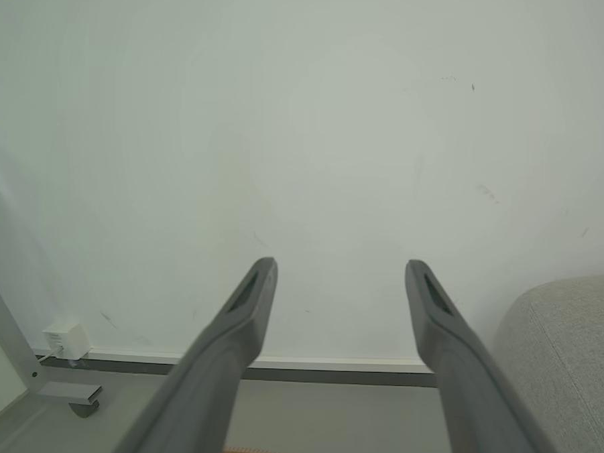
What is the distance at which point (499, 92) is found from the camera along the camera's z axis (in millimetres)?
437

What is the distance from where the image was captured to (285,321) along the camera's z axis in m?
0.699

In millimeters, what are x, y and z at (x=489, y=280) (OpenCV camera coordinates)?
(334, 98, 544)

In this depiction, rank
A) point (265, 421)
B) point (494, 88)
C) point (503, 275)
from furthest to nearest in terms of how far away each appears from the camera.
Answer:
point (265, 421) → point (503, 275) → point (494, 88)

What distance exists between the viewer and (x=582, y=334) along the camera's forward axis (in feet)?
0.979

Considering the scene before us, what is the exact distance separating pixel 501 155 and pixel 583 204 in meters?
0.158

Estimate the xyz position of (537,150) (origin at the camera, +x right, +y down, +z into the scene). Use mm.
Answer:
(358, -116, 448)

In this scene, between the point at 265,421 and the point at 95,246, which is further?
the point at 95,246

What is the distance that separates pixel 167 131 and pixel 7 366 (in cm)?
61.4

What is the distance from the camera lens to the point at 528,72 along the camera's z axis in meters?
0.416

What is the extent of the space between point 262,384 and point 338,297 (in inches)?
11.56

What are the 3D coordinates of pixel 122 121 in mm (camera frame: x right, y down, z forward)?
(-325, -191, 626)

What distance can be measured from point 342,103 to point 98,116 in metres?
0.455

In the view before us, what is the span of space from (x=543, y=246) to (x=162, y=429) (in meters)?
0.611

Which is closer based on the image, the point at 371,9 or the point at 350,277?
the point at 371,9

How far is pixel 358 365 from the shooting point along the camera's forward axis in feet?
2.235

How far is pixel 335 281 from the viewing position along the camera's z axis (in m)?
0.630

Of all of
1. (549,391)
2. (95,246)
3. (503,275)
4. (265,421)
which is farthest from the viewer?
(95,246)

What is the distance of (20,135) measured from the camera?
2.307 ft

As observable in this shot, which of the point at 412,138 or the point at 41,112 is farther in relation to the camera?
the point at 41,112

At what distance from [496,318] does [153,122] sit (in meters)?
0.723

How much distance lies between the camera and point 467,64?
437 millimetres

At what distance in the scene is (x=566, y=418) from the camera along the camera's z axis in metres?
0.255
